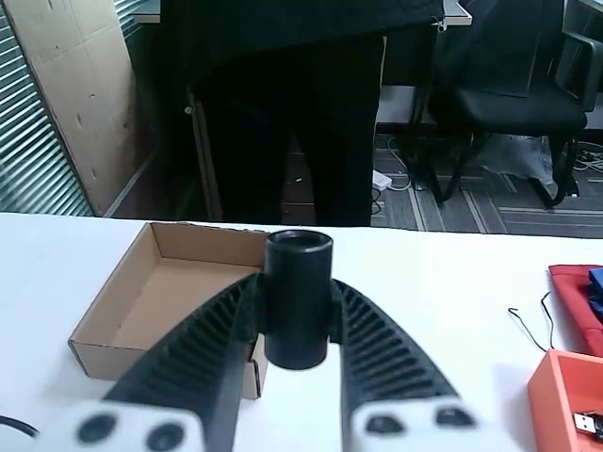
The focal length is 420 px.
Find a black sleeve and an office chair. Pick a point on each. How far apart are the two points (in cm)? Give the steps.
Black sleeve: at (299, 282), depth ≈ 11.8 cm
Office chair: at (513, 86), depth ≈ 154.4 cm
Offset across the image ≈ 90.8 cm
Depth offset = 154.4 - 11.8 = 142.6 cm
Distance = sqrt(offset across the image^2 + depth offset^2) = sqrt(90.8^2 + 142.6^2) = 169.1 cm
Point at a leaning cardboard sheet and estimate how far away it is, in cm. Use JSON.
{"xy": [66, 113], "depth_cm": 104.1}
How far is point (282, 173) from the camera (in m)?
0.97
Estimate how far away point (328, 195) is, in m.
1.01
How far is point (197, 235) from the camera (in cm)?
44.1
